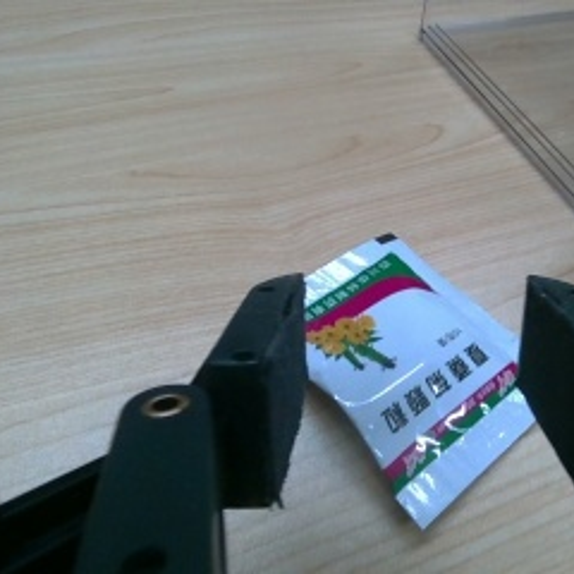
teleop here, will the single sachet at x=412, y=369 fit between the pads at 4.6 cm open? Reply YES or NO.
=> NO
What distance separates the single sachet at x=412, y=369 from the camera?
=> 6.1 in
